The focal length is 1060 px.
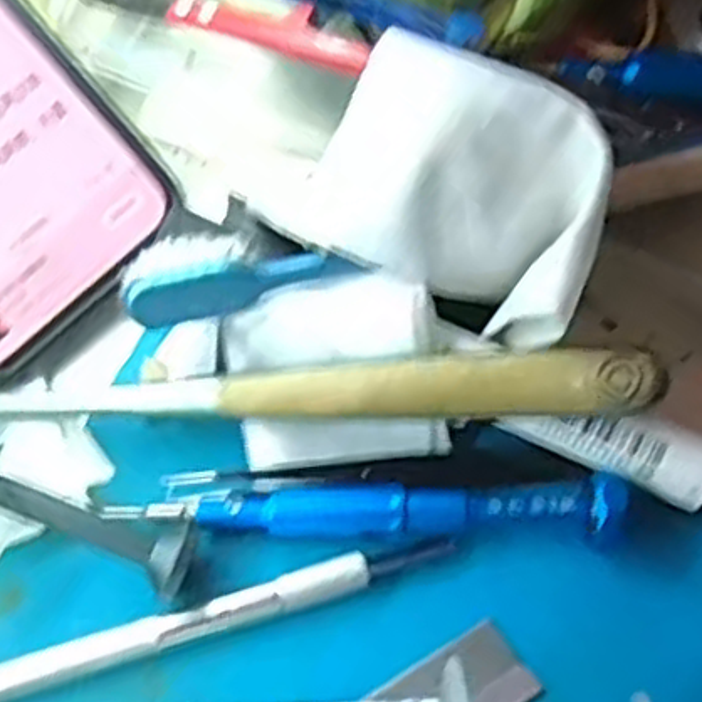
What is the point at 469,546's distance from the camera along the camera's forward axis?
0.235 m

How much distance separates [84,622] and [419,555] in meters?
0.074

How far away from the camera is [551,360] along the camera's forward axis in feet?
0.731

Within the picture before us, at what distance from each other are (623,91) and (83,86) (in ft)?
0.420

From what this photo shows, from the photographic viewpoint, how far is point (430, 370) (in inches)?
8.88

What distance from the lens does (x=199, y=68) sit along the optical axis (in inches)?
10.67

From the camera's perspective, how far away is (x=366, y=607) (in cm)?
22.5

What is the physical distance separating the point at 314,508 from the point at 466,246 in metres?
0.066

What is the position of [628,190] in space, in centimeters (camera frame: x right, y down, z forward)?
(6.1, -3.4, 24.3)

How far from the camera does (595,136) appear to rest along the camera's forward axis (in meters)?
0.226

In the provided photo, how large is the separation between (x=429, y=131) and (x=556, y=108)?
1.02 inches

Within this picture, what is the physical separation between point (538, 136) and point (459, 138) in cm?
1.6

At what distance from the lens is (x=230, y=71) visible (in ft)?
0.879

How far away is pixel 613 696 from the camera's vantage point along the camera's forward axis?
222 mm

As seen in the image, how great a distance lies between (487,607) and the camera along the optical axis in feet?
0.753

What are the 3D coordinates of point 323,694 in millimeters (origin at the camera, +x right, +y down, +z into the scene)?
(-6, 73, 217)

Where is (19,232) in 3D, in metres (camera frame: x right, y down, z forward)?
(-0.078, -0.027, 0.250)

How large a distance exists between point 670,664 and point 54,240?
0.169 m
